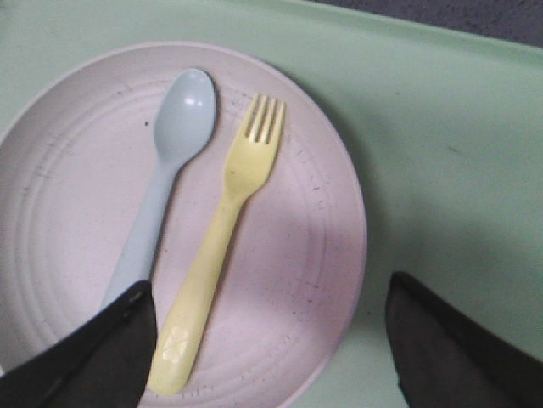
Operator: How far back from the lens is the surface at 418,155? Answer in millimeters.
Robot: 230 mm
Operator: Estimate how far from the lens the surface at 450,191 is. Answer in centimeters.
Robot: 22.7 cm
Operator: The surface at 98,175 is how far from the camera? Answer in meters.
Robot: 0.233 m
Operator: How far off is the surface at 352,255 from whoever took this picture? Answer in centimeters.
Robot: 20.1 cm
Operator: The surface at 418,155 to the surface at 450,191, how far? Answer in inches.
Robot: 1.0 in
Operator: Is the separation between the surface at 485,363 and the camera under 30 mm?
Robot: no
